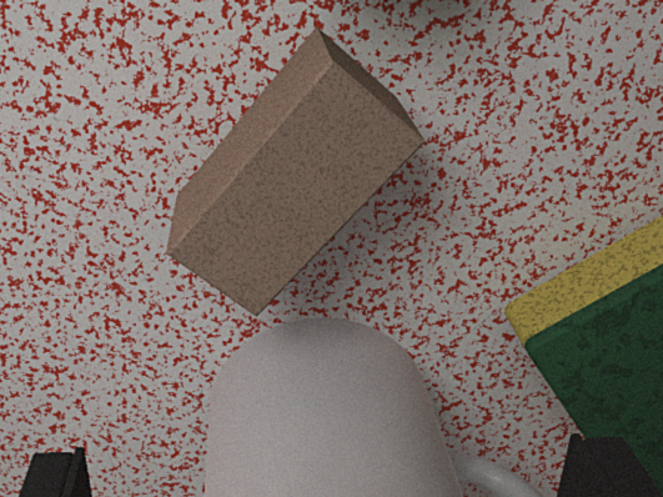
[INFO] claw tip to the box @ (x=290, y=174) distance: 10 cm
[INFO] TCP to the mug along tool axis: 7 cm
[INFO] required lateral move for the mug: Right
